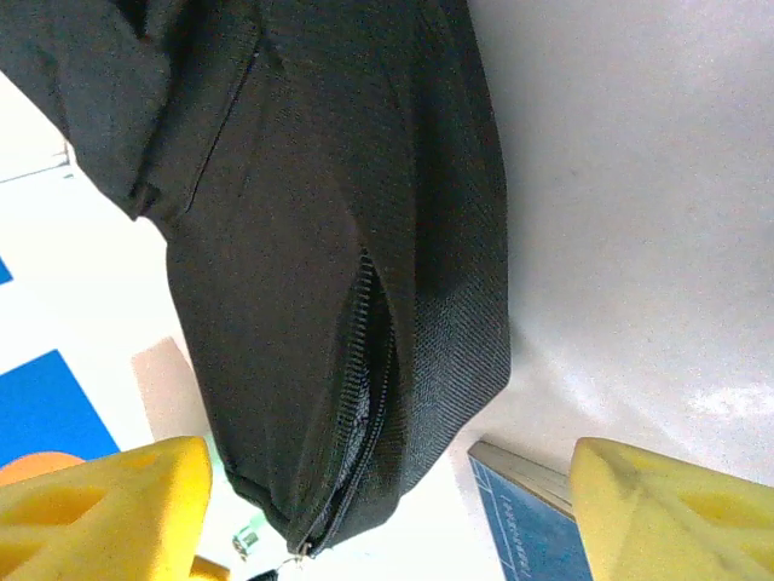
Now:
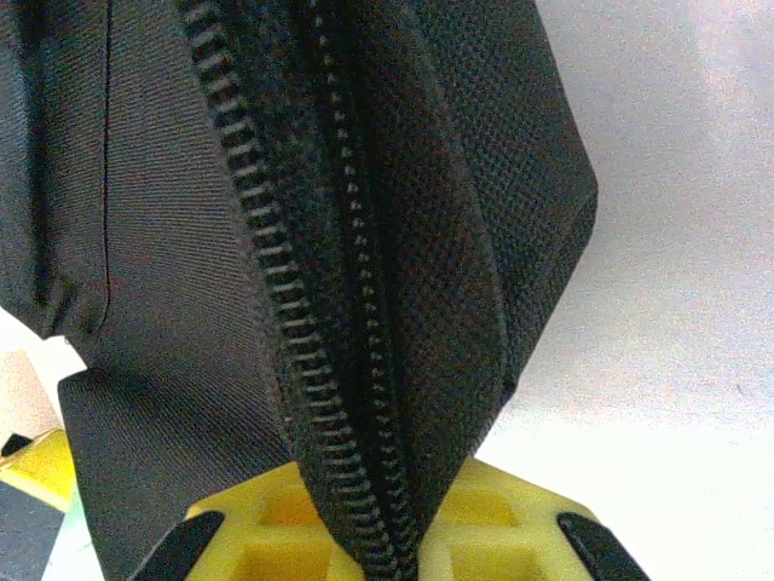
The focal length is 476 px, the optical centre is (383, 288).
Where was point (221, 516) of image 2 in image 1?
on the gripper
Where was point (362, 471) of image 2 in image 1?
on the gripper
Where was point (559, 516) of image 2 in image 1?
on the gripper
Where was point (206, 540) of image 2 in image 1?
on the gripper
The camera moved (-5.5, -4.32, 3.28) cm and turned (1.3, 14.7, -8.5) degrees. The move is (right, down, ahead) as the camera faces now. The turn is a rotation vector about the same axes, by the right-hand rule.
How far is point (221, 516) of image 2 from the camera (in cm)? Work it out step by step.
In image 1: it moves with the camera, so can't triangulate
Depth by eye ≈ 6.3 cm
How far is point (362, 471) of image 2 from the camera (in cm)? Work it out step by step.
In image 1: it moves with the camera, so can't triangulate
Depth by eye ≈ 5.7 cm
